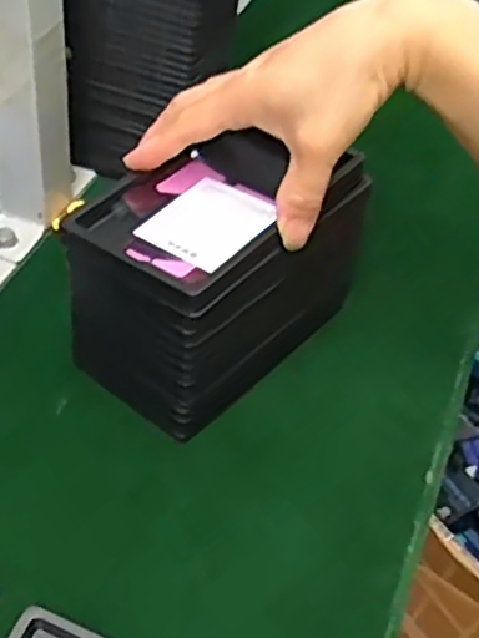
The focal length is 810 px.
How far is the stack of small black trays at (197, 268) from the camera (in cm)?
47.0
